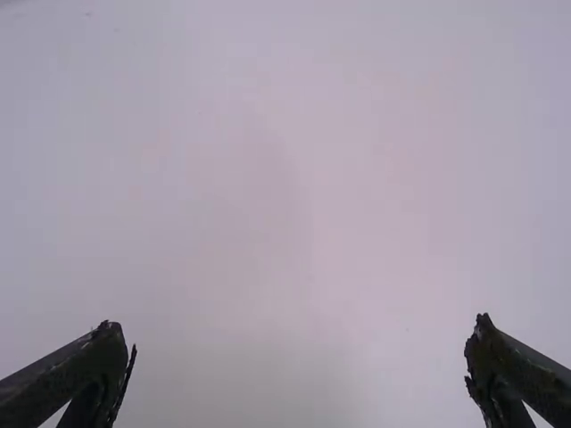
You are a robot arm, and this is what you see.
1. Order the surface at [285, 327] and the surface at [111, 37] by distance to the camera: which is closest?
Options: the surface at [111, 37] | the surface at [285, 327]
the surface at [285, 327]
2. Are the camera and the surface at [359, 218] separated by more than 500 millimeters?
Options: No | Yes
No
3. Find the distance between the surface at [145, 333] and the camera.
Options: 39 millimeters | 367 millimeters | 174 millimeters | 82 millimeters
174 millimeters
